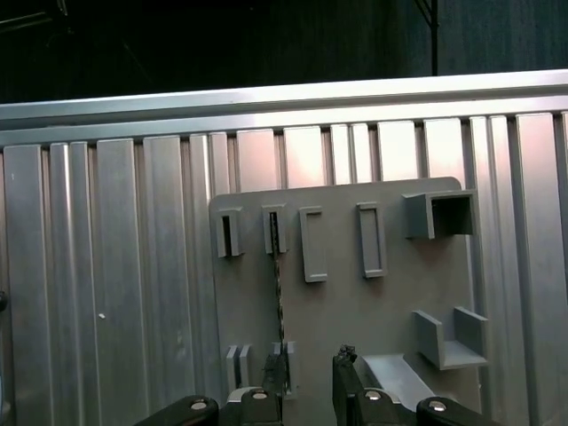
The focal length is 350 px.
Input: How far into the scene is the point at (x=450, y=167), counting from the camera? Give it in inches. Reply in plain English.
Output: Estimated at 11.6 in.
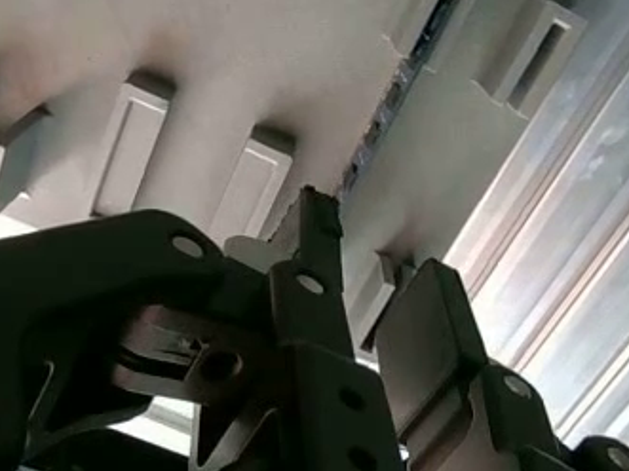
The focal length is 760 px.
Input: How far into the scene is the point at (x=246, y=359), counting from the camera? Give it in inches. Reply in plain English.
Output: Estimated at 4.4 in.
